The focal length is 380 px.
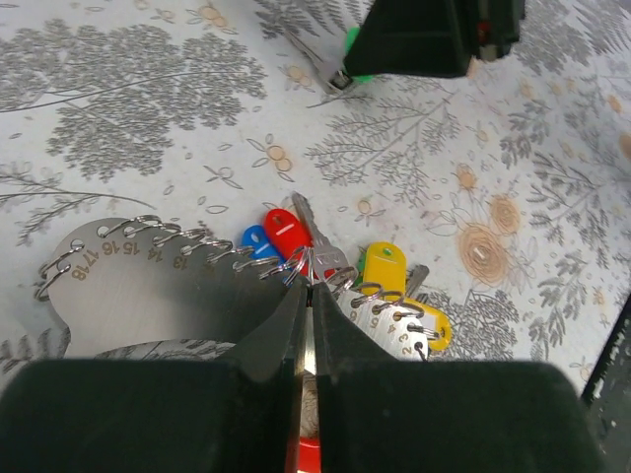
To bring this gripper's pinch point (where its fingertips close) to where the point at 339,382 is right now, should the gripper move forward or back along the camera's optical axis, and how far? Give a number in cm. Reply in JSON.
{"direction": "back", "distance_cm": 11.0}

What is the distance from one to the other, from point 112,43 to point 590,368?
34.3cm

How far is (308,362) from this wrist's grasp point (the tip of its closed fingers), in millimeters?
32

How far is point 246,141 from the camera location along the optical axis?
20.4cm

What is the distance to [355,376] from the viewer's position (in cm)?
3.4

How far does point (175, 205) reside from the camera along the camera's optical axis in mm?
177

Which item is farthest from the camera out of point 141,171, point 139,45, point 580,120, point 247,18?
point 580,120

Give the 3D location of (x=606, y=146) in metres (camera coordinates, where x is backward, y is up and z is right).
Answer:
(-0.357, 0.090, 0.272)

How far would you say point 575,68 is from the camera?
38.3 cm

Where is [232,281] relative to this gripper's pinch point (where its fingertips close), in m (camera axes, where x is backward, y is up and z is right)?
(-0.001, 0.003, -0.030)

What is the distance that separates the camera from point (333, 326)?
0.099 m

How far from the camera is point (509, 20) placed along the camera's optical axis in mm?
166

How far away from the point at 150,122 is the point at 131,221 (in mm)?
65

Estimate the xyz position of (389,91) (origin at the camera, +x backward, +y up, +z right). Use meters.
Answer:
(-0.262, 0.103, 0.049)

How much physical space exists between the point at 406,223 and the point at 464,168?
0.074 m

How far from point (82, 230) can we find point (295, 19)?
0.627 ft

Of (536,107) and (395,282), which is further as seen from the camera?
(536,107)

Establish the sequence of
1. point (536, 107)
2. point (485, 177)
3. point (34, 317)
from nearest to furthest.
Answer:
point (34, 317), point (485, 177), point (536, 107)

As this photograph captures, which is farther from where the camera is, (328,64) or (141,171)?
(328,64)

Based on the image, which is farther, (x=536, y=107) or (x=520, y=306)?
(x=536, y=107)

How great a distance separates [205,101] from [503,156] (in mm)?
218

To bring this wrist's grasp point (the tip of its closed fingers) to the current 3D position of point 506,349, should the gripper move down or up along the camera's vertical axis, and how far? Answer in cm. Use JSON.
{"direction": "down", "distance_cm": 4.6}

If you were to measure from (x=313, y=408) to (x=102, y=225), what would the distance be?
11.7 cm

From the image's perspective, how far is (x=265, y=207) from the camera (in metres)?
0.195

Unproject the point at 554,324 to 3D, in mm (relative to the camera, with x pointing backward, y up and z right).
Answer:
(-251, -55, 157)

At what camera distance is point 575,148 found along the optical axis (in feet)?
1.094

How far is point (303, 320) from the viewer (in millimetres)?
109
